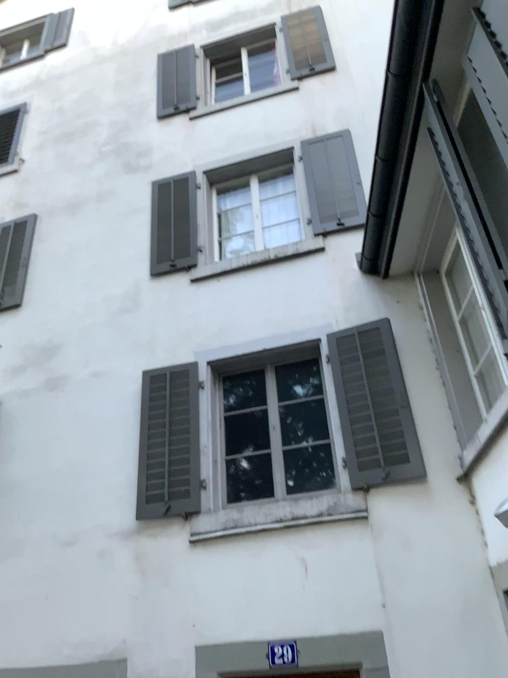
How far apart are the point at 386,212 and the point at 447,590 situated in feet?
9.09

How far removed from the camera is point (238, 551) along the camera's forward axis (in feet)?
14.2

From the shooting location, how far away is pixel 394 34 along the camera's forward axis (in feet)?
11.2

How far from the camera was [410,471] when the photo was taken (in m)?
4.20

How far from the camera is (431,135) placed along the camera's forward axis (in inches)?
126

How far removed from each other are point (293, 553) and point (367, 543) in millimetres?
549

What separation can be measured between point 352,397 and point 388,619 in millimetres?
1609

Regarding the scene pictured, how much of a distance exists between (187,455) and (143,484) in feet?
1.49

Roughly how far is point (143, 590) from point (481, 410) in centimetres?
289

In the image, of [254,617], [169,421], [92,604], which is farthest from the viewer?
[169,421]

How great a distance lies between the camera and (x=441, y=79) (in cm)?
342

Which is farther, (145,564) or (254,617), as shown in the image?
(145,564)

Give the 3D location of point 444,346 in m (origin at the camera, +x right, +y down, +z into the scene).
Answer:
(1.57, 0.12, 4.66)

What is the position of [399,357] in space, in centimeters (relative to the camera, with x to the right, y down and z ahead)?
(119, 21, 462)

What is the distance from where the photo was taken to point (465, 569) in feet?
12.5

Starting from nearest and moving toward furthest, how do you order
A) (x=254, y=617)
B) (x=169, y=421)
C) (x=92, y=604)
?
1. (x=254, y=617)
2. (x=92, y=604)
3. (x=169, y=421)

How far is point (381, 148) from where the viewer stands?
405cm

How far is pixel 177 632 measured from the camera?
13.6ft

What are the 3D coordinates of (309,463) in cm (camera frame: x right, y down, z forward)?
(47, 109, 470)

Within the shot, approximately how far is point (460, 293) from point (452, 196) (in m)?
1.59

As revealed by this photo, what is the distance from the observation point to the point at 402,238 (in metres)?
4.72

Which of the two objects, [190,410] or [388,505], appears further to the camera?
[190,410]

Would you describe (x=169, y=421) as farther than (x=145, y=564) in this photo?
Yes
